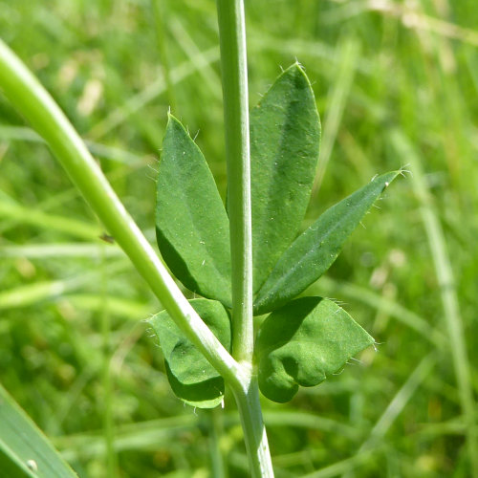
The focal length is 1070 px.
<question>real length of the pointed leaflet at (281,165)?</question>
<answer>14 millimeters</answer>
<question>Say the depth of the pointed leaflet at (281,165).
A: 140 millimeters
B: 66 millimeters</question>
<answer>B</answer>
